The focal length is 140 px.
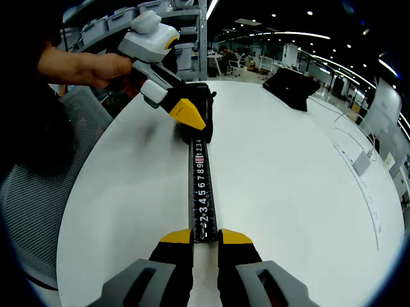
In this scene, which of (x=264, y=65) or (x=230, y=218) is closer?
(x=230, y=218)

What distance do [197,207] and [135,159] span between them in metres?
0.14

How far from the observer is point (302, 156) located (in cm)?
20.4

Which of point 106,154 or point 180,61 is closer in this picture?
point 106,154

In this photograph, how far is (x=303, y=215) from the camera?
5.26 inches

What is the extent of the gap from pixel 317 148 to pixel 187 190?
0.28 metres

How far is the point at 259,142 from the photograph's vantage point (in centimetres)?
22.7

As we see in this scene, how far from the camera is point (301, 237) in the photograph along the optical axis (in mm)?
115

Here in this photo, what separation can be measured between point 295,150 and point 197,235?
223mm

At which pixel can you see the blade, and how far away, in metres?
(199,185), 0.142 metres

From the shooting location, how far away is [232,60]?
3.20 meters

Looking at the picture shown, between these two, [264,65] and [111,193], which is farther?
[264,65]

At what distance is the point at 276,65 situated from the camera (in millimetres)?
3219

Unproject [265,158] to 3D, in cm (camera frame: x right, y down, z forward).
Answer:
(9.4, -0.7, 20.0)

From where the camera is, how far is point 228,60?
10.501 feet

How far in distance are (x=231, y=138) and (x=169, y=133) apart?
0.11m

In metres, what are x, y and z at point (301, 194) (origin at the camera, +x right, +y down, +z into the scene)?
(0.134, 0.046, 0.154)

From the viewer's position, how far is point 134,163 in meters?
0.19
